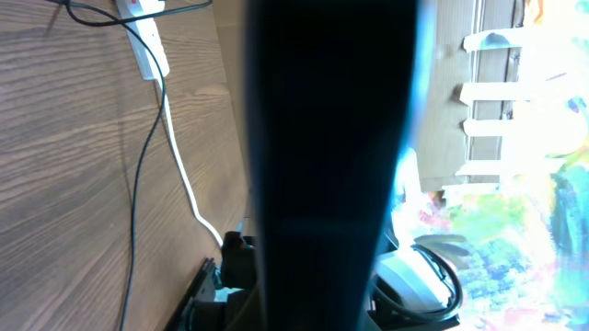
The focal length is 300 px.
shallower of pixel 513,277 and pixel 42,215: pixel 42,215
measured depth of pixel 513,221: 106 centimetres
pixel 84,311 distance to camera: 37 centimetres
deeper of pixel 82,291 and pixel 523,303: pixel 523,303
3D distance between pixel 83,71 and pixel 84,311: 31 centimetres
